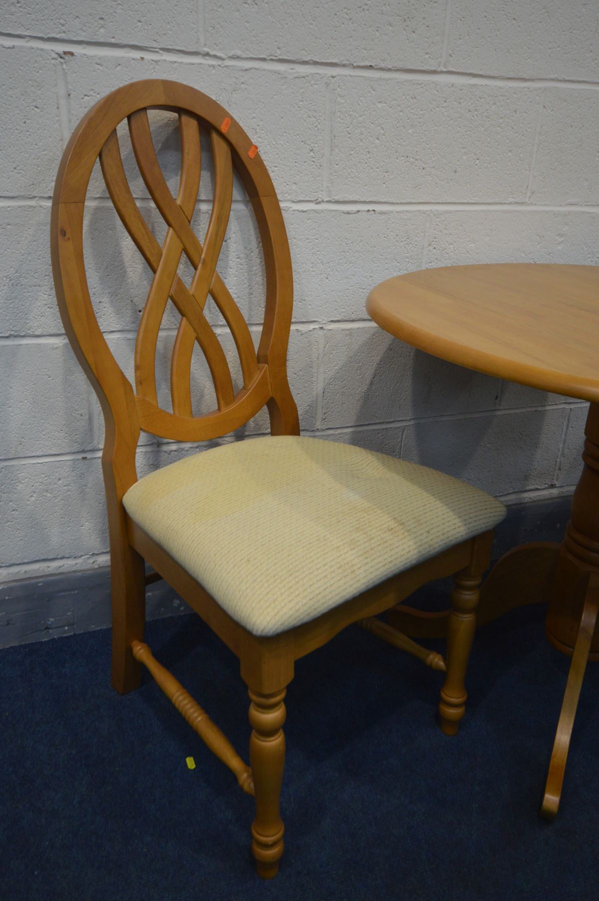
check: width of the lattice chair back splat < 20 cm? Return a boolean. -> False
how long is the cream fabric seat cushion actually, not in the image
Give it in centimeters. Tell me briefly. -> Roughly 45.5 cm.
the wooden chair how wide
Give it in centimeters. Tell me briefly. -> About 45.4 cm, judging by the image.
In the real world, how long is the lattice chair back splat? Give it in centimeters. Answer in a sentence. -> I'd guess 50.4 cm.
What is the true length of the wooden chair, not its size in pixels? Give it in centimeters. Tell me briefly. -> 104.7 cm.
